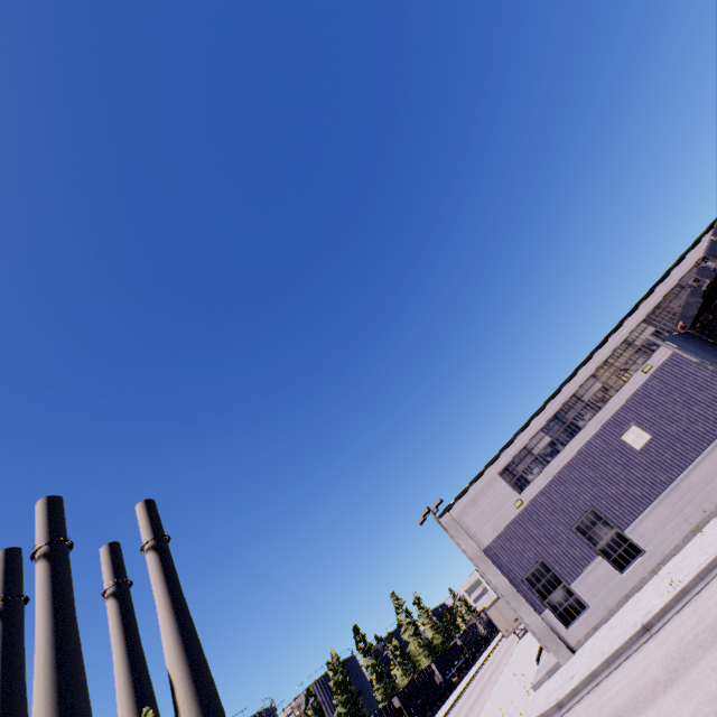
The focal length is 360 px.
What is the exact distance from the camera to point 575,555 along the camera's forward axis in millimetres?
17031

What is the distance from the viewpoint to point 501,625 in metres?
36.1

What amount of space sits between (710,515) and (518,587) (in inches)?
347

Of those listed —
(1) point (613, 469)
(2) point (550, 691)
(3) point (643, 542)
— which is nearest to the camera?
(2) point (550, 691)

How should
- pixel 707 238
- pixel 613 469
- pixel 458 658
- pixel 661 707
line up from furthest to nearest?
pixel 458 658, pixel 707 238, pixel 613 469, pixel 661 707

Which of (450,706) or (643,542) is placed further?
(450,706)

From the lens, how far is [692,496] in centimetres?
1570

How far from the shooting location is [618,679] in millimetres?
10977

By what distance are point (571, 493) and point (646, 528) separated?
3050 mm

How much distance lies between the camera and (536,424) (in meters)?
19.8

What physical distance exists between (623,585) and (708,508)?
16.1 feet

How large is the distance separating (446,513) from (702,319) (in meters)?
18.9

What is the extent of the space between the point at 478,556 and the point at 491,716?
9133 mm

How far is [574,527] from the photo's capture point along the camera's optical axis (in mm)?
17531

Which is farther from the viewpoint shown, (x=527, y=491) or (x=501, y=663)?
(x=501, y=663)

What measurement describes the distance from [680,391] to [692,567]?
827 cm

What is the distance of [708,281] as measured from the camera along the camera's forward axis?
3.04 meters

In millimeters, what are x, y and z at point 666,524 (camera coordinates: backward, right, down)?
(-15820, 13571, 7342)

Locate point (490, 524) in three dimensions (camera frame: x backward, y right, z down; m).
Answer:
(-19.27, 7.07, 8.94)

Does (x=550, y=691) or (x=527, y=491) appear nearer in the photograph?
(x=550, y=691)

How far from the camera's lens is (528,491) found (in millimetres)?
18906

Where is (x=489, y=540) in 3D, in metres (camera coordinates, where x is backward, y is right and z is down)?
(-19.03, 6.93, 9.66)

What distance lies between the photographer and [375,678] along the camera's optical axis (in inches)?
2331
